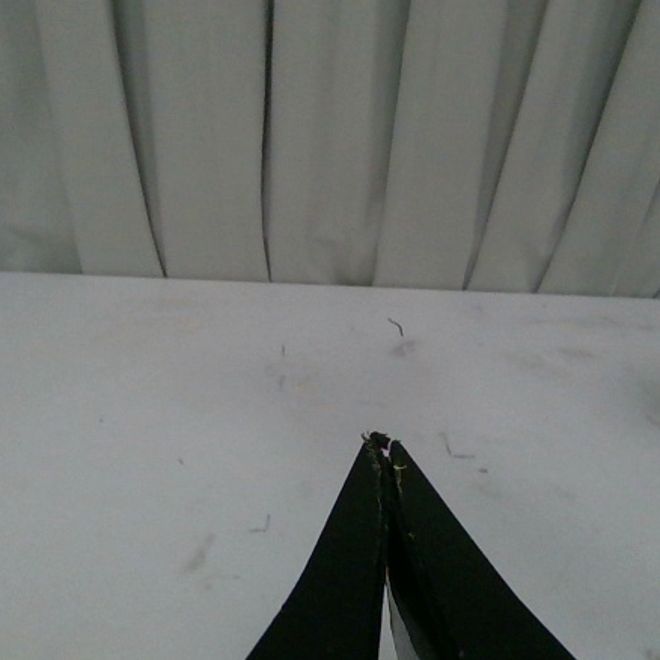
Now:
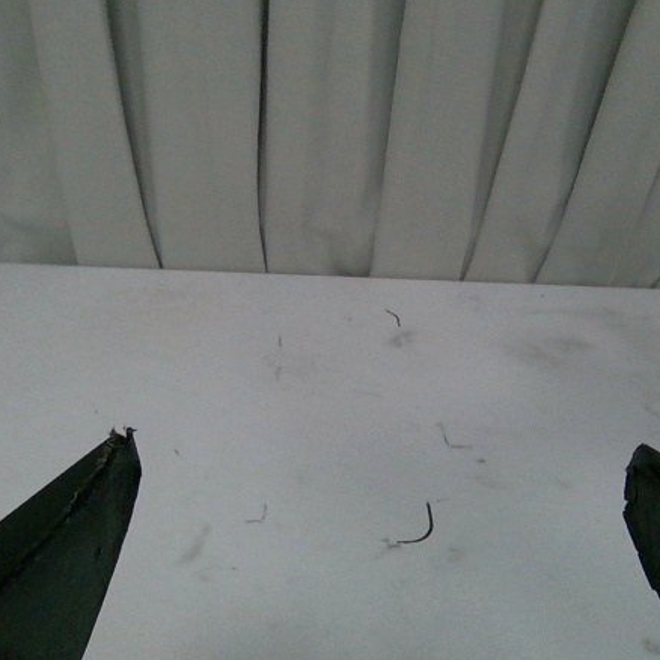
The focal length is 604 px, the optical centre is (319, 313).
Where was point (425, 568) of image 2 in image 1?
hidden
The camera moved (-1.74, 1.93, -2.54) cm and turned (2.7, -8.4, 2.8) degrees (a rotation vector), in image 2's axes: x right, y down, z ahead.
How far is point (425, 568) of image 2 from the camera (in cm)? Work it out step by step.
In image 1: hidden, so can't triangulate
Depth ≈ 37.4 cm
